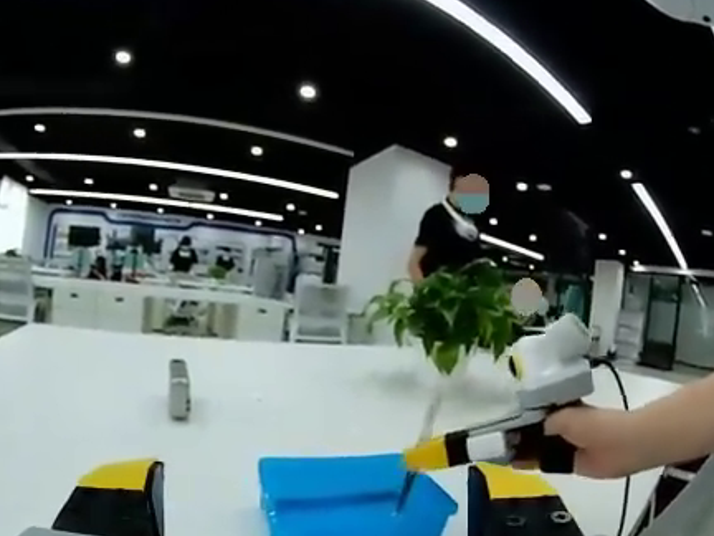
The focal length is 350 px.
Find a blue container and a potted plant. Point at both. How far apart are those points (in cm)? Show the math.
Blue container: at (328, 507), depth ≈ 32.1 cm
Potted plant: at (456, 311), depth ≈ 71.2 cm
Offset across the image ≈ 34.2 cm
Depth offset = 71.2 − 32.1 = 39.1 cm
Distance = √(offset across the image² + depth offset²) = √(34.2² + 39.1²) = 51.9 cm
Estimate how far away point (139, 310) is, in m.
2.41
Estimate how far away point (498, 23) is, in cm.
124.7
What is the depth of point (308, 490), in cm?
32.8
